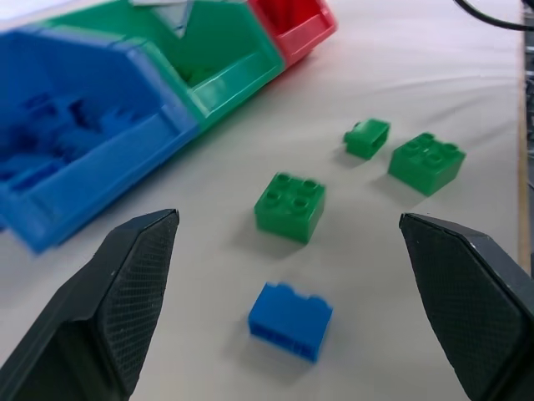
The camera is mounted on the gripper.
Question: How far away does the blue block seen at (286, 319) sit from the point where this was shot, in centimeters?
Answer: 13.5cm.

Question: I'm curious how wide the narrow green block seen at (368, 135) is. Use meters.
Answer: 0.032m.

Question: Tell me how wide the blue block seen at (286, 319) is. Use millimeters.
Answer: 30mm.

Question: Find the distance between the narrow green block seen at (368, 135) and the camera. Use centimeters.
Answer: 23.2cm.

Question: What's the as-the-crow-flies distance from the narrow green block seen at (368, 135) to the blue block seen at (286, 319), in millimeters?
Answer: 150mm.

